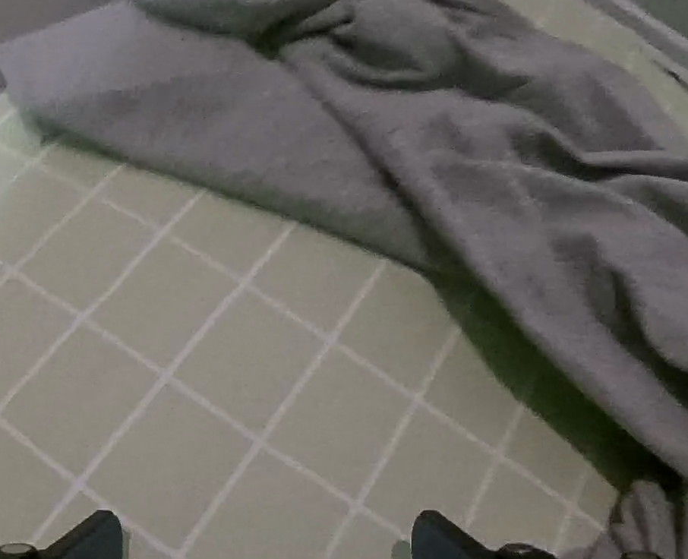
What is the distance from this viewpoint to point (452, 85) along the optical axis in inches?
10.63

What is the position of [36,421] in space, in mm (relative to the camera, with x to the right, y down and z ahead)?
(-103, 45, 163)

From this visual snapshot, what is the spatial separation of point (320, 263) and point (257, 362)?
0.162 feet

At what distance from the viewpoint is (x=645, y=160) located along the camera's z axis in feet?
0.827

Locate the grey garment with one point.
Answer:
(534, 162)

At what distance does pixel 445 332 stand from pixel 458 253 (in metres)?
0.031

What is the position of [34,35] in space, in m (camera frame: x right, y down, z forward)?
(-0.167, -0.146, 0.262)

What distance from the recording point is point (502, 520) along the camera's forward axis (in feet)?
0.604

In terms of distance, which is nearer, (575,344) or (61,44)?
(575,344)

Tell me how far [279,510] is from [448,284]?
0.376 ft

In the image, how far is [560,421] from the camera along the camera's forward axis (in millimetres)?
211

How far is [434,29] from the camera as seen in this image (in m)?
0.264

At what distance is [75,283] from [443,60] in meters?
0.198

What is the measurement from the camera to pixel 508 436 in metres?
0.202

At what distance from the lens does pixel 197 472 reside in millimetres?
168

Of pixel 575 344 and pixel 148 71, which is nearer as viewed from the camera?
pixel 575 344

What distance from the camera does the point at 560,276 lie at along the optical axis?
0.214 m

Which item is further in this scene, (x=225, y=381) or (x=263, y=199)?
(x=263, y=199)
